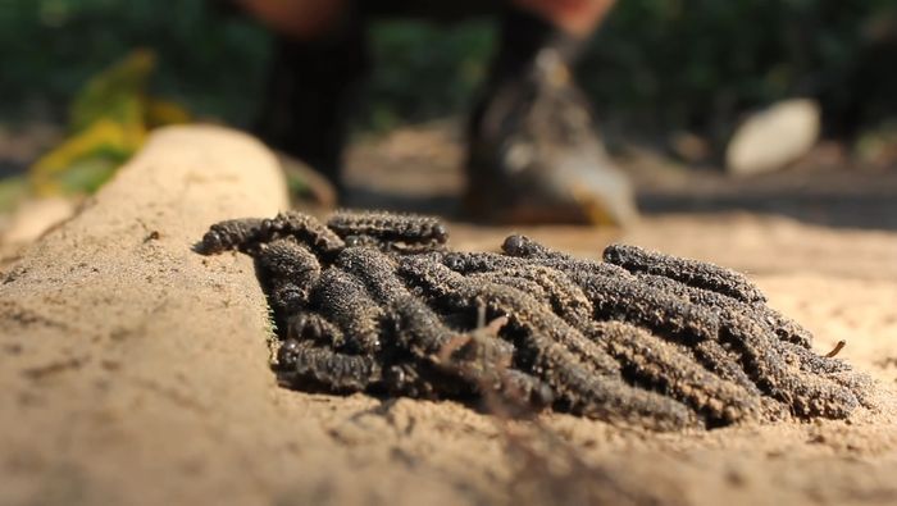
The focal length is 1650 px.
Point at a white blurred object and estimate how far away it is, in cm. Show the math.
Position in the image: (774, 137)
Endpoints: (727, 167), (819, 109)
Size in the image = sqrt((819 - 727)^2 + (167 - 109)^2) = 109 px
Physical size ≈ 12.0 cm
Depth = focal length * physical size / size in the image = 1650 * 12.0 / 109 = 181.7 cm
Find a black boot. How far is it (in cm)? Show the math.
Position in the image: (540, 137)
Endpoints: (509, 9), (560, 219)
Size in the image = sqrt((560 - 509)^2 + (219 - 9)^2) = 216 px
Physical size ≈ 19.1 cm
Depth = focal length * physical size / size in the image = 1650 * 19.1 / 216 = 145.9 cm
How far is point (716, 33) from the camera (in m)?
1.970
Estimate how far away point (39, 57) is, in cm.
199.5
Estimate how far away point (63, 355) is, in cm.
84.5
